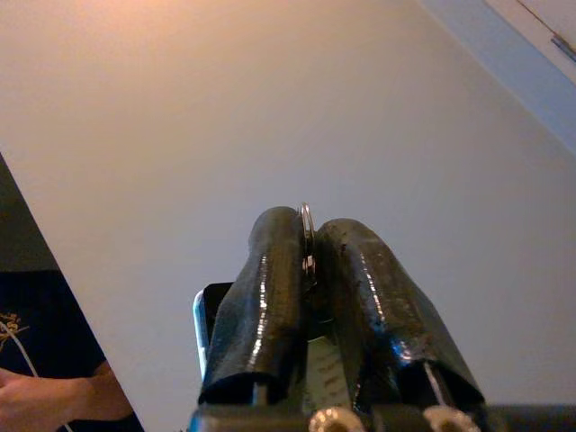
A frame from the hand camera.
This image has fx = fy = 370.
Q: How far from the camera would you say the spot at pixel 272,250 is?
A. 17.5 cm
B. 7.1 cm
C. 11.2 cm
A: B
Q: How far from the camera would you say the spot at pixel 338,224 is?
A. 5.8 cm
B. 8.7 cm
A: B
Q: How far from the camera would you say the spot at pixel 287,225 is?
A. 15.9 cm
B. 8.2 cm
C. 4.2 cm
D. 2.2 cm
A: B
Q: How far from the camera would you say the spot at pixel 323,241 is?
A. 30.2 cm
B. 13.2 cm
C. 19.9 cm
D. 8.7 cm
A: D
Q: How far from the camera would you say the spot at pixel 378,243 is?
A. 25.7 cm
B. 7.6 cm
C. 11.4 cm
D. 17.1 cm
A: B
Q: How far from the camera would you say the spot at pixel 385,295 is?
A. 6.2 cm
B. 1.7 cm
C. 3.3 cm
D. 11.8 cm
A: A
